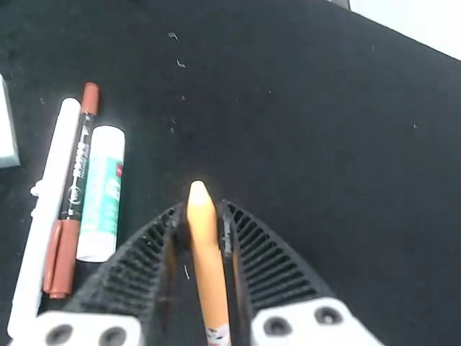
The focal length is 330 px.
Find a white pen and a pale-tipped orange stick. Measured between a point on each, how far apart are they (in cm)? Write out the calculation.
White pen: pixel (27, 292), depth ≈ 15.9 cm
Pale-tipped orange stick: pixel (202, 219), depth ≈ 13.0 cm
Offset in the image plane ≈ 9.5 cm
Depth offset = 15.9 − 13.0 = 2.9 cm
Distance = √(offset in the image plane² + depth offset²) = √(9.5² + 2.9²) = 9.9 cm
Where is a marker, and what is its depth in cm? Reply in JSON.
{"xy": [60, 266], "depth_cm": 16.7}
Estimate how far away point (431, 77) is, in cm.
37.8
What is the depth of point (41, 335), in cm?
7.1
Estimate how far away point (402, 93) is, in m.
0.347
